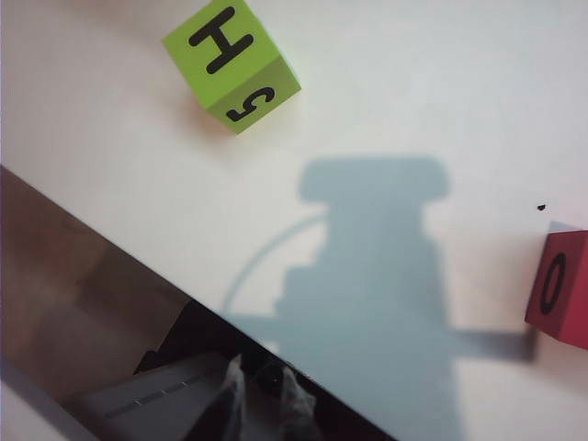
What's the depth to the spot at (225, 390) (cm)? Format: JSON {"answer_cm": 8.7}
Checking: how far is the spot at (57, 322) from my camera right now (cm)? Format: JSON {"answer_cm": 117.9}
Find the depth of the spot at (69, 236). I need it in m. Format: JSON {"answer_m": 1.186}
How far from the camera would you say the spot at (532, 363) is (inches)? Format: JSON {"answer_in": 8.9}
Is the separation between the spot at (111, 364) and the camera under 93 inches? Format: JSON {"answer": true}
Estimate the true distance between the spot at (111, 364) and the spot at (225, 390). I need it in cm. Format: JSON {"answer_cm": 120.6}
